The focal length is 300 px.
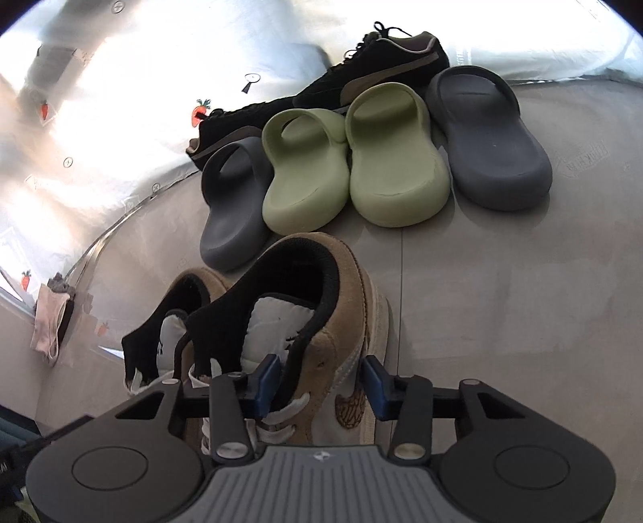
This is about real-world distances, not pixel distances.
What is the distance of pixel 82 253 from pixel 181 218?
0.588 metres

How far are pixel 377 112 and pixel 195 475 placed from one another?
1.170 feet

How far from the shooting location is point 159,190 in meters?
0.666

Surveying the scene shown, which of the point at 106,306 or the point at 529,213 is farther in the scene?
the point at 106,306

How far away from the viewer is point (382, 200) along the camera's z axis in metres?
0.248

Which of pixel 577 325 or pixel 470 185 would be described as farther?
pixel 470 185

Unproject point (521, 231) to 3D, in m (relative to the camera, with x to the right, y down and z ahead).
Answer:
(0.167, -0.050, 0.205)

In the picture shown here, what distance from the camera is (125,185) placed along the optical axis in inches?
26.14

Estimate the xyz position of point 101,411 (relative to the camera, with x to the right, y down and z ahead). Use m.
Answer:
(-0.329, 0.179, 0.338)

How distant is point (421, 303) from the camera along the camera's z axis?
0.717 ft

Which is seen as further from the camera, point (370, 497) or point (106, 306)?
point (106, 306)

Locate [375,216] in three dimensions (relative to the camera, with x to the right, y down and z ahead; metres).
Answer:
(0.049, -0.067, 0.258)

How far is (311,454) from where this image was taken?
5.7 cm

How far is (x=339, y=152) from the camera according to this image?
0.316 meters

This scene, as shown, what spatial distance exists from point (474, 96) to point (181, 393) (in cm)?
36.2

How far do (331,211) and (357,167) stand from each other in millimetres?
56

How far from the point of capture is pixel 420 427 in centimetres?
6.5

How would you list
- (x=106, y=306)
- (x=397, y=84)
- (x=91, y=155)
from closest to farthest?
(x=397, y=84)
(x=106, y=306)
(x=91, y=155)

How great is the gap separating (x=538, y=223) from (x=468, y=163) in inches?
3.19

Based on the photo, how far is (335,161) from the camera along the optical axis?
0.306m

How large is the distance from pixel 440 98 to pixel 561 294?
0.233 meters

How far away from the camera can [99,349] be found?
426 mm

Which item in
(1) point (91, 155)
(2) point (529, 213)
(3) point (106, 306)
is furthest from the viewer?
(1) point (91, 155)
